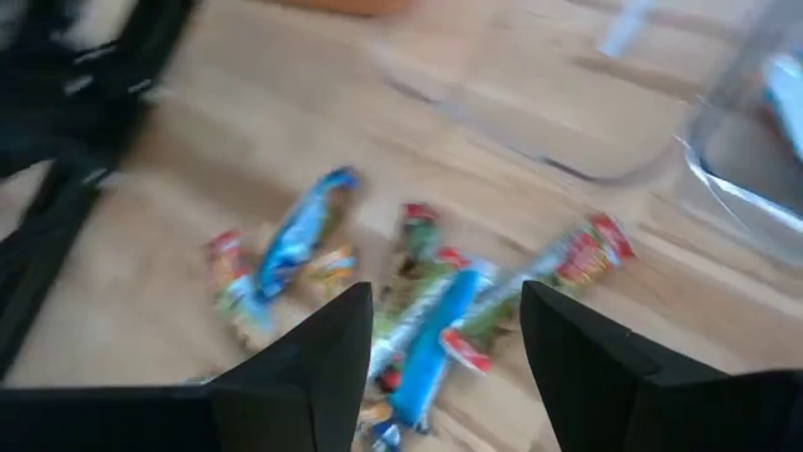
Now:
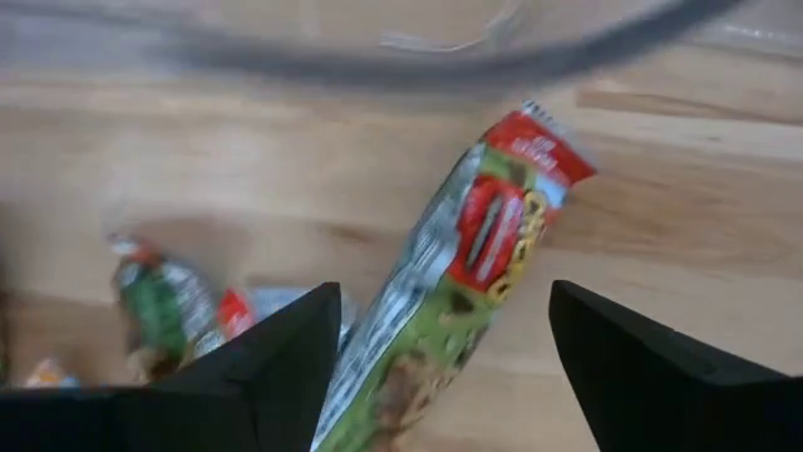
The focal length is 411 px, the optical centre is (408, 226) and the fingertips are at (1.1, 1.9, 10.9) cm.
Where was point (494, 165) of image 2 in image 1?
[590, 231]
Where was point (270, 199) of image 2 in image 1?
[479, 215]
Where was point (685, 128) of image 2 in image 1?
[684, 255]
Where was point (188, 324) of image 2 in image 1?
[426, 249]
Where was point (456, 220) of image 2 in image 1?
[565, 248]
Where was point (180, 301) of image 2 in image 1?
[430, 239]
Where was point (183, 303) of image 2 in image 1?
[431, 240]
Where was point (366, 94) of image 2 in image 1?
[542, 187]
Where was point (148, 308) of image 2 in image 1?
[417, 236]
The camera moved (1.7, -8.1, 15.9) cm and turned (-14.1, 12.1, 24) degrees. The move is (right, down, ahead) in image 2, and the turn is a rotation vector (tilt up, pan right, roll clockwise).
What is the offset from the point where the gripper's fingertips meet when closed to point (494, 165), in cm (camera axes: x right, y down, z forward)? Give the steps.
Match in image 1: (590, 231)
Lens distortion: small
Without the rotation = (590, 231) rotated by (14.1, -12.1, -24) degrees = (468, 77)
Shift in y = 77 - 165 = -88 px
Pixels from centre = 77 - 226 = -149 px
Depth = (focal length * move down - pixels from centre * move ahead) / shift = (411 * (-8.1) - (-149) * 15.9) / (-88) = (-3329.1 - (-2369.1)) / (-88) = -960 / (-88) = 10.9 cm
Right of the camera = (x - centre x) * depth / focal length = (494 - 408) * 10.9 / 411 = 2.3 cm
Down from the camera = (y - centre y) * depth / focal length = (165 - 226) * 10.9 / 411 = -1.6 cm
Offset = (right, down, depth) - fingertips = (2.3, -1.6, 10.9) - (1.1, 1.9, 10.9) = (1.2, -3.5, 0.0) cm
If I closed now, would that point be between the fingertips? no
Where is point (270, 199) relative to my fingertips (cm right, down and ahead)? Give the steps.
Match in image 1: (479, 215)
Lens distortion: small
Without the rotation = (479, 215) rotated by (14.1, -12.1, -24) degrees = (362, 103)
Shift in y = 103 - 199 = -96 px
Pixels from centre = 103 - 226 = -123 px
Depth = (focal length * move down - pixels from centre * move ahead) / shift = (411 * (-8.1) - (-123) * 15.9) / (-96) = (-3329.1 - (-1955.7)) / (-96) = -1373.4 / (-96) = 14.3 cm
Right of the camera = (x - centre x) * depth / focal length = (270 - 408) * 14.3 / 411 = -4.8 cm
Down from the camera = (y - centre y) * depth / focal length = (199 - 226) * 14.3 / 411 = -0.9 cm
Offset = (right, down, depth) - fingertips = (-4.8, -0.9, 14.3) - (1.1, 1.9, 10.9) = (-5.9, -2.8, 3.4) cm
If I closed now, would that point be between the fingertips? no
